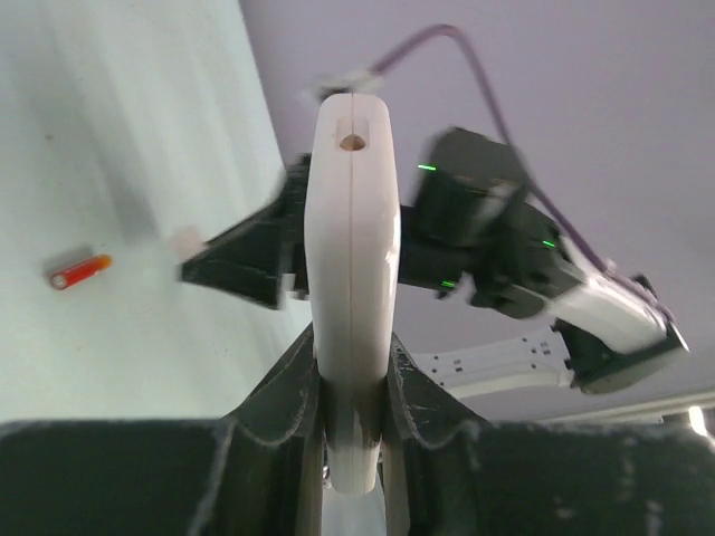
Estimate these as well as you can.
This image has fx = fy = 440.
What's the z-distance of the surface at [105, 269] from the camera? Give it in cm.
29.5
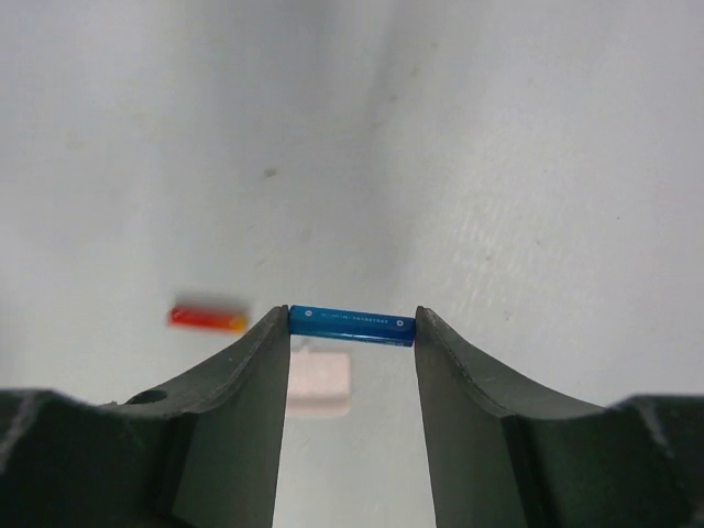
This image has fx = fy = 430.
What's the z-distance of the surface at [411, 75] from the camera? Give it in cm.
20.4
